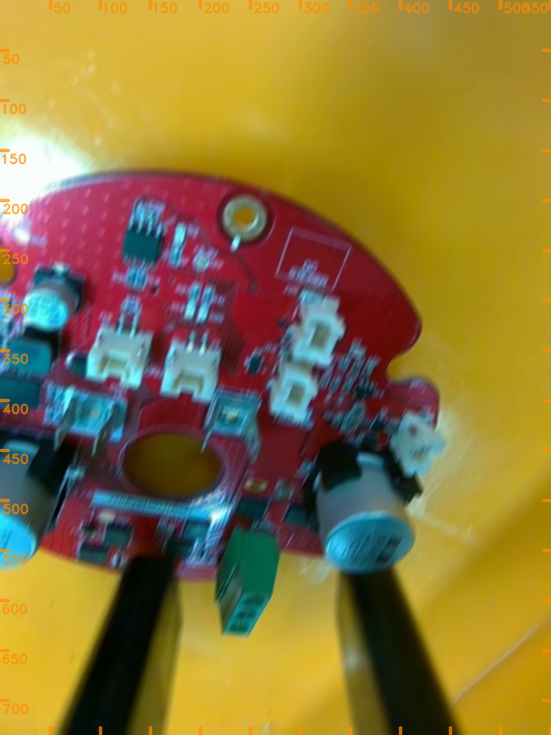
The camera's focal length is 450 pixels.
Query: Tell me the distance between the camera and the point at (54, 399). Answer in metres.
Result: Approx. 0.077 metres
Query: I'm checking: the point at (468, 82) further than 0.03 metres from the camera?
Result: Yes
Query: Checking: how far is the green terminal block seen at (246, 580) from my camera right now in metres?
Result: Approx. 0.089 metres
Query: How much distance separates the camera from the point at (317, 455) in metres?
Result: Approx. 0.088 metres
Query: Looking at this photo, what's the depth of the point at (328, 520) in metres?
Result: Approx. 0.078 metres
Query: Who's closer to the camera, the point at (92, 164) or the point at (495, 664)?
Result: The point at (92, 164)
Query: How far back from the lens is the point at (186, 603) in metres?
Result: Approx. 0.114 metres
